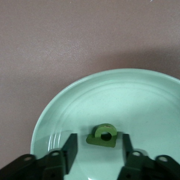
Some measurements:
Question: How far into the scene is the green tailed letter located at column 102, row 135, counting from the camera, in millimeters?
Answer: 159 millimeters

Question: By how much, and which way, is the green tailed letter located at column 102, row 135 off to the side of the gripper, in millimeters?
Answer: 4 millimeters to the right

